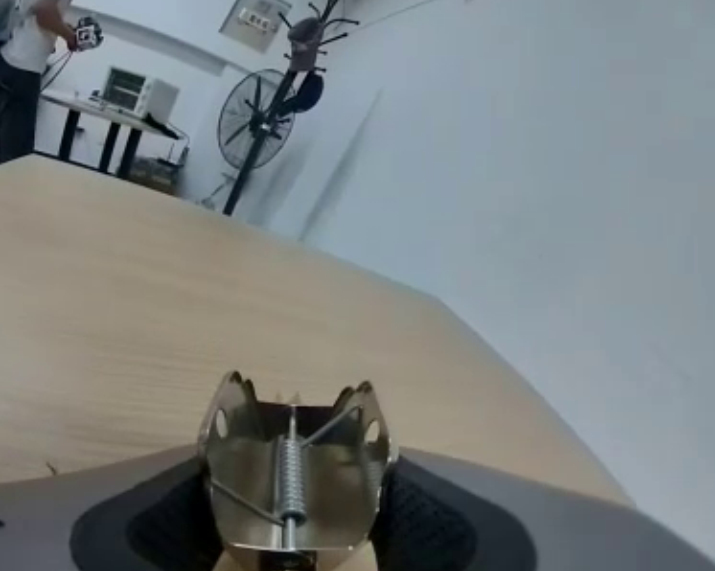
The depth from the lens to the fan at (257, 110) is 6.2 feet.
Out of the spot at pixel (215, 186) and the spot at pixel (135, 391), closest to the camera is the spot at pixel (135, 391).
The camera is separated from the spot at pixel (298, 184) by 6.5 feet.
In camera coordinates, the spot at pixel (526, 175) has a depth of 2.6 feet.
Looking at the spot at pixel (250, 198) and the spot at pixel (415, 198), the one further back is the spot at pixel (250, 198).
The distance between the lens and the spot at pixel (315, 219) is 5.5 feet.
